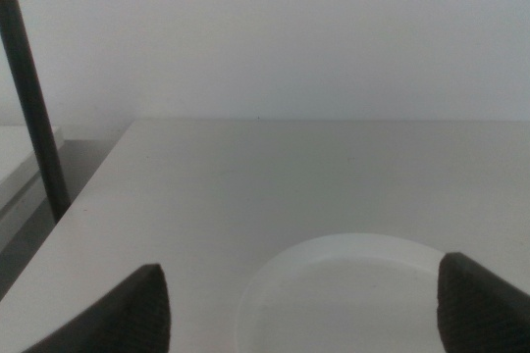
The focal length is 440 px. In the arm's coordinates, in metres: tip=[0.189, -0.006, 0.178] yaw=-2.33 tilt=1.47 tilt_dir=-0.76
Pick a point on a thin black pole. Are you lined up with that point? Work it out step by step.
Thin black pole: pixel (44, 157)
Going straight down, the gripper lands: below the picture
Error right in the picture ≈ -0.234 m
Error up in the picture ≈ 0.294 m
Picture right, in the arm's axes = (cos(yaw), sin(yaw)) = (cos(-2.33), sin(-2.33)) = (-0.688, -0.725)
Picture up, in the arm's axes = (-sin(yaw), cos(yaw)) = (0.725, -0.688)
Move = error right · picture right + error up · picture up = -0.234 · (-0.688, -0.725) + 0.294 · (0.725, -0.688) = (0.374, -0.033) m
Target = tip + move = (0.189, -0.006) + (0.374, -0.033) = (0.563, -0.039) m
Distance to move = √(0.374² + (-0.033)²) = 0.375 m
Lined up (within 0.02 m)? 0.375 ≥ 0.02, so no
